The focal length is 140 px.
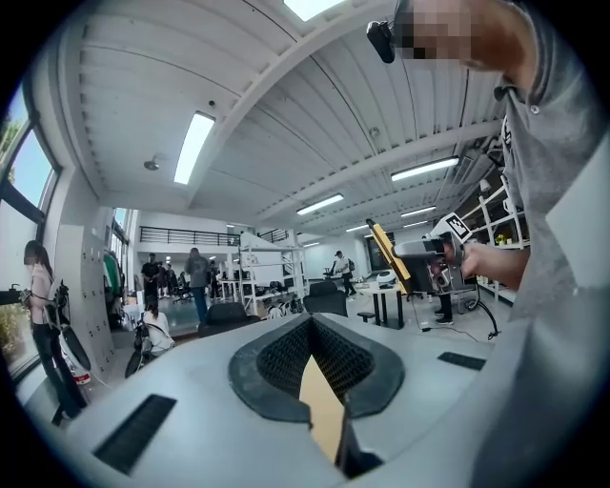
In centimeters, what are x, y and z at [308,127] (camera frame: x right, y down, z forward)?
(-0.7, -146.9, 153.9)

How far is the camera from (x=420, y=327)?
6.003ft

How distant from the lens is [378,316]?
2186 mm

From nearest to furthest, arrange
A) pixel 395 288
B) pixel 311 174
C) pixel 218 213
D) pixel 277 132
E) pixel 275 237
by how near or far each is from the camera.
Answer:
pixel 277 132
pixel 395 288
pixel 311 174
pixel 218 213
pixel 275 237

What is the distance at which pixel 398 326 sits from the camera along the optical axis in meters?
2.063

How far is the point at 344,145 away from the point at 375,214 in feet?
13.382

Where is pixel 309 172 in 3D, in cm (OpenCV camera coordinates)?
(0.8, -131.5, 250.6)

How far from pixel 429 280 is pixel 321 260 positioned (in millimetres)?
5390

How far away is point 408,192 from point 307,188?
2.884m

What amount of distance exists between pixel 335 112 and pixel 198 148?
1585 mm

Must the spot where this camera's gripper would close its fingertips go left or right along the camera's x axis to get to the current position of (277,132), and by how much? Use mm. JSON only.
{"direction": "left", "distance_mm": 403}

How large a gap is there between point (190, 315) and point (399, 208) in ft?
25.275

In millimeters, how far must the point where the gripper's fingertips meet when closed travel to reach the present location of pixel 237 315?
1224

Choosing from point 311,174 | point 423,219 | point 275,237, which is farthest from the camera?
point 275,237

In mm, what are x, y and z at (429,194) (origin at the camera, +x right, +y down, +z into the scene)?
(3914, -1569, 3761)

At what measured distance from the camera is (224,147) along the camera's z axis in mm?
1594

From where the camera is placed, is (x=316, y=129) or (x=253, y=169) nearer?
(x=316, y=129)

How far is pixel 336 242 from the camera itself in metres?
5.416

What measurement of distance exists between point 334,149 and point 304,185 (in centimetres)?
109.3

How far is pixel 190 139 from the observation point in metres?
0.983

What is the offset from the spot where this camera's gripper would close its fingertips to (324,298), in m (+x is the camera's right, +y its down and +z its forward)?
(0.185, 0.632, 1.588)

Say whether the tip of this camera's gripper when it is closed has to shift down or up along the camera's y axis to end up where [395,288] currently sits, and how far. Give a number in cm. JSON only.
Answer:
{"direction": "down", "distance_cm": 63.9}

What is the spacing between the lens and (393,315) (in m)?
2.523

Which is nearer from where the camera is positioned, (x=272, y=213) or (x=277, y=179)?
(x=277, y=179)

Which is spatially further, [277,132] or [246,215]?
[246,215]

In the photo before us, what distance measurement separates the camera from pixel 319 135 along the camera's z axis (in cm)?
170.1

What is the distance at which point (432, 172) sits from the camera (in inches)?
102.13
